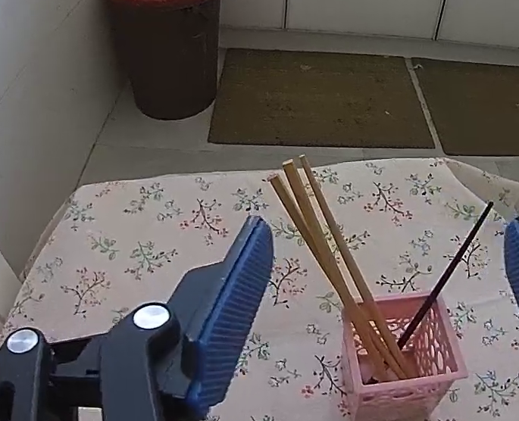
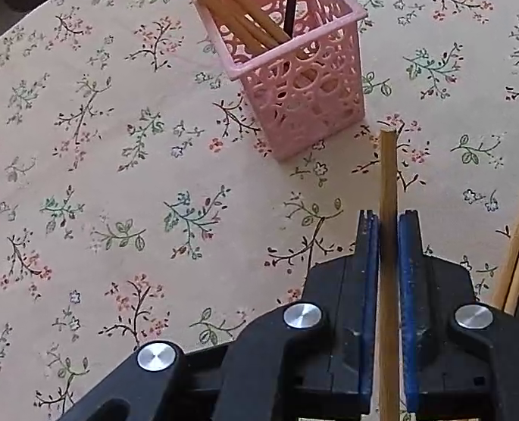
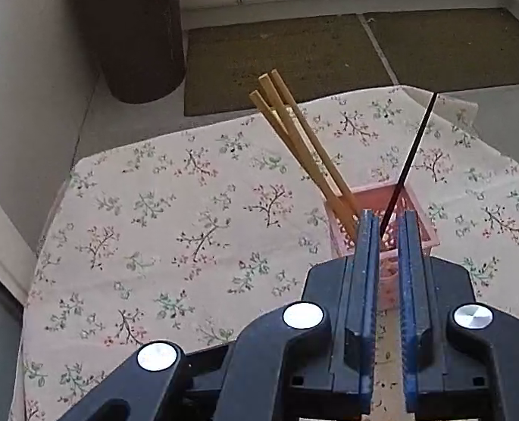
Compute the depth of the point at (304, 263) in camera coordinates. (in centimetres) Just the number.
47.2

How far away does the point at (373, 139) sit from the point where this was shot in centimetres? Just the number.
55.6

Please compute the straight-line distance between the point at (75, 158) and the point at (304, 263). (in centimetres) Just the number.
70.0

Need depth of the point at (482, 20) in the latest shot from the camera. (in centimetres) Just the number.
119.4

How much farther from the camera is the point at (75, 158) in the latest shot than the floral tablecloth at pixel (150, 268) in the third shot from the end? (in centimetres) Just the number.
51.0

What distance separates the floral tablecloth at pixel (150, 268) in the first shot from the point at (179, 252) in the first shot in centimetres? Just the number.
3.5

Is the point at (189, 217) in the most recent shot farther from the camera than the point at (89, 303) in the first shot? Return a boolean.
True

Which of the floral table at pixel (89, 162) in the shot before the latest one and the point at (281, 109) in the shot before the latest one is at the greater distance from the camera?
floral table at pixel (89, 162) in the shot before the latest one

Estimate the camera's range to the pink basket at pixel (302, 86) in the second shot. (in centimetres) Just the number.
25.5

